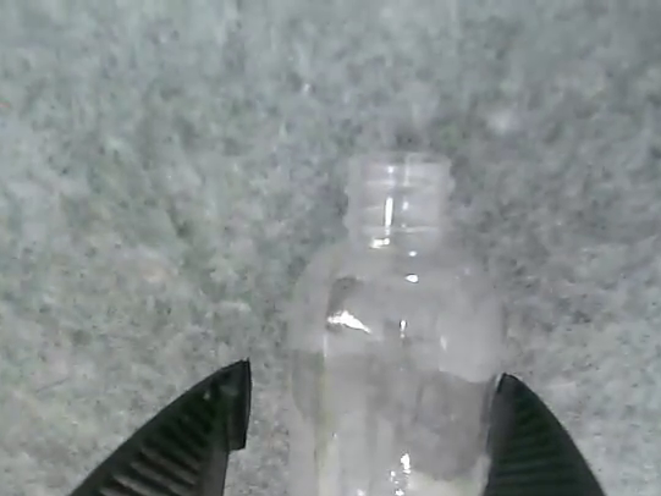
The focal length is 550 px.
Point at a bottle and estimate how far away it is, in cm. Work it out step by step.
Position in the image: (396, 324)
Edge pixels: (290, 369), (501, 369)
Apparent size = 501 - 290 = 211 px
True size ≈ 5.1 cm
Depth = focal length × true size / apparent size = 550 × 5.1 / 211 = 13.3 cm
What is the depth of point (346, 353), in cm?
12.7
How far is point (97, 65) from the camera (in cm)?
11.4
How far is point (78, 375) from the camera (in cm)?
14.0
